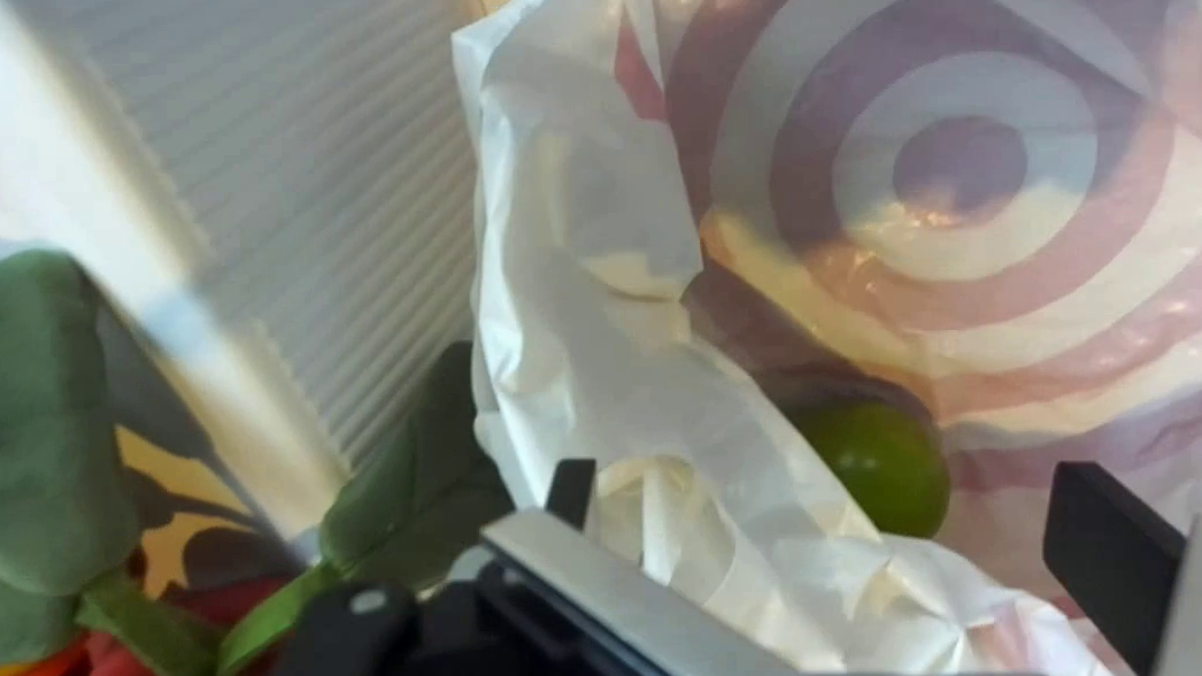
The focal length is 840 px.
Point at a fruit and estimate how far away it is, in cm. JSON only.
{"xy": [875, 445], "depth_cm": 33.3}
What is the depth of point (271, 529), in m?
0.238
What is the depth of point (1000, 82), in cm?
27.5
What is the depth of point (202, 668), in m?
0.205
